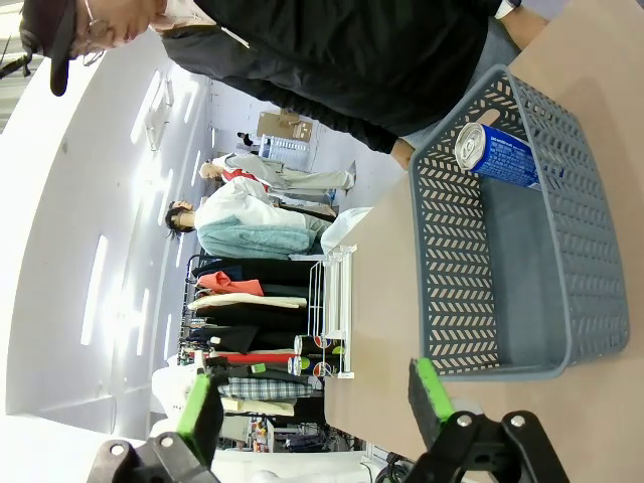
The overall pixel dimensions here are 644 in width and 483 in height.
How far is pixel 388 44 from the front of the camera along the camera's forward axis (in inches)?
21.99

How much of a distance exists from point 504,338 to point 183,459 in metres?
0.494

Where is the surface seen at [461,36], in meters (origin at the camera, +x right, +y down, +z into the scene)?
(0.265, -0.396, 0.556)

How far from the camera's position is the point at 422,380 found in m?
0.123

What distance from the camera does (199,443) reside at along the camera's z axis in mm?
102

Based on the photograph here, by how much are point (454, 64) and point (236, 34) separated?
0.399 metres

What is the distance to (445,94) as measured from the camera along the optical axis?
64.3cm

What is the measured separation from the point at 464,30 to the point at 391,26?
14.4 centimetres

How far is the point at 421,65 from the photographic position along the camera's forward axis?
59.0 cm

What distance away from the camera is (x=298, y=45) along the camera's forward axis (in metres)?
0.565

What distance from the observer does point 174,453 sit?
83mm

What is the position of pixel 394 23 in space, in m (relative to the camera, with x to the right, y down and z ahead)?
(0.134, -0.391, 0.533)

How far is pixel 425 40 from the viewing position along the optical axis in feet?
1.820

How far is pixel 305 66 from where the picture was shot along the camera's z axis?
0.594 meters

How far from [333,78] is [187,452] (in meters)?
0.648

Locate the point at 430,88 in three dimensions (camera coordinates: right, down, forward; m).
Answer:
(0.215, -0.313, 0.627)
